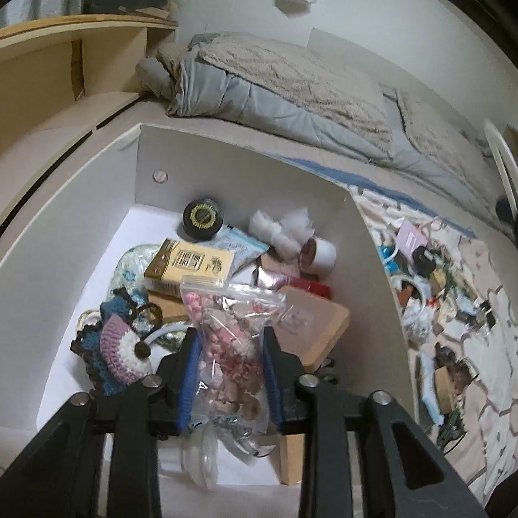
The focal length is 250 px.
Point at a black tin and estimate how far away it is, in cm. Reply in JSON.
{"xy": [202, 215], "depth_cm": 27.6}
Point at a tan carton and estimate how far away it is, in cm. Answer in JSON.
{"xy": [188, 265], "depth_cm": 21.3}
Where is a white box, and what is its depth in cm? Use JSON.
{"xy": [31, 255], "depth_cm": 11.4}
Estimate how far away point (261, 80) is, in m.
0.53
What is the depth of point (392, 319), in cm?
15.7
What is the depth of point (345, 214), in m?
0.26
